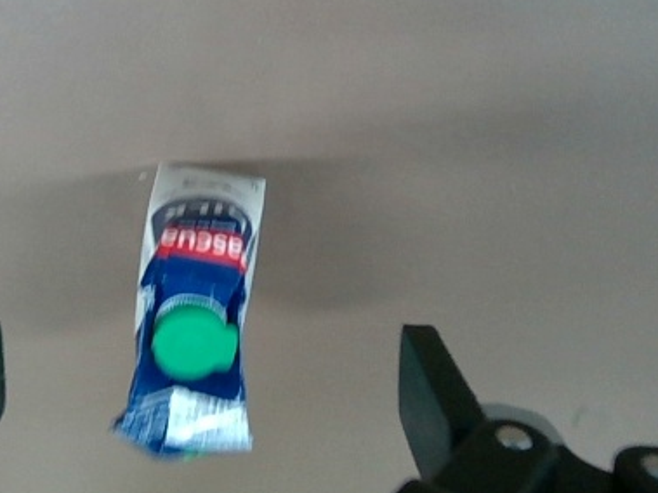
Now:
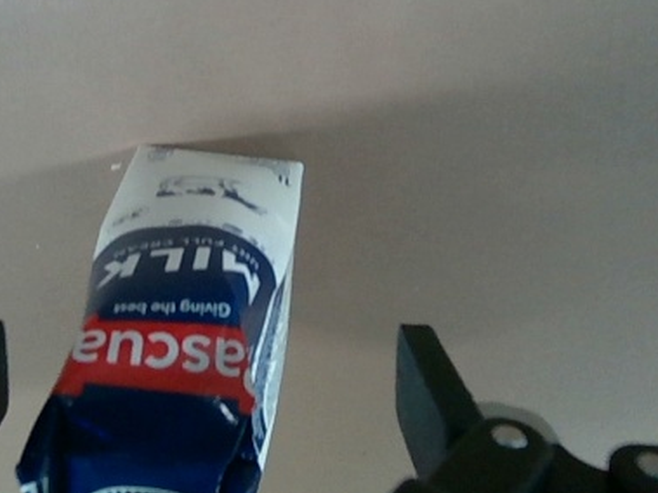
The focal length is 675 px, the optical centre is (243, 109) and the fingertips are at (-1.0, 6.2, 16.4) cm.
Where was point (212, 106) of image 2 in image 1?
[210, 139]
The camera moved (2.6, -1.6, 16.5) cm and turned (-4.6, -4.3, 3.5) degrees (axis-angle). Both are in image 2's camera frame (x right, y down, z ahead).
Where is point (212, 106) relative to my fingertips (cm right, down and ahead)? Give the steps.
In image 1: (210, 139)
Lens distortion: small
Without the rotation = (210, 139) rotated by (4.6, 4.3, -3.5) degrees = (261, 85)
Disparity in x = 261 − 212 = 49 px
Pixels from centre = 261 − 243 = 18 px
Depth = (focal length × move right − pixels from centre × move ahead) / disparity = (675 × 2.6 − 18 × 16.5) / 49 = (1755 − 297) / 49 = 1458 / 49 = 29.8 cm
Right of the camera = (x − centre x) × depth / focal length = (212 − 243) × 29.8 / 675 = -1.4 cm
Down from the camera = (y − centre y) × depth / focal length = (106 − 109) × 29.8 / 675 = -0.1 cm
From the fingertips = (right, down, depth) − fingertips = (-1.4, -0.1, 29.8) − (-1.0, 6.2, 16.4) = (-0.4, -6.3, 13.4) cm
Between the fingers? no
